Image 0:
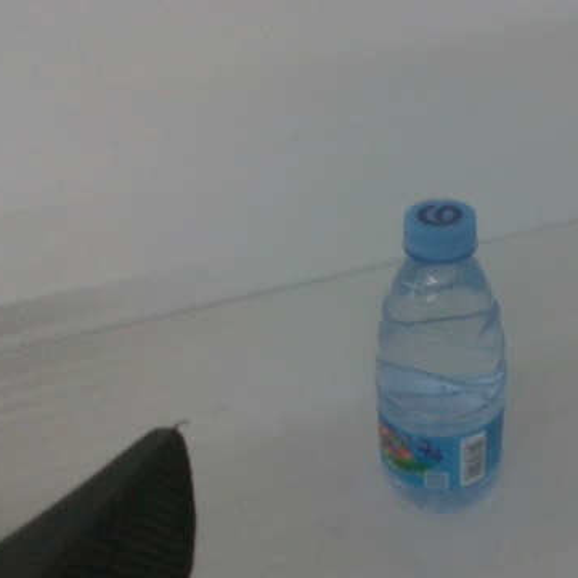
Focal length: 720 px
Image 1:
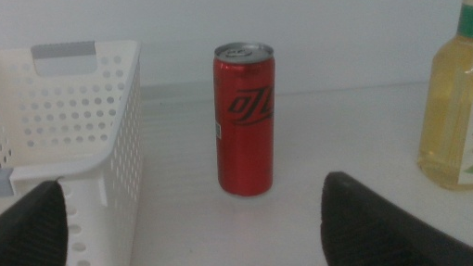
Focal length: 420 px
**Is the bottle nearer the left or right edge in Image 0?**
right

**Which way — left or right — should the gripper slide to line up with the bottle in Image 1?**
right

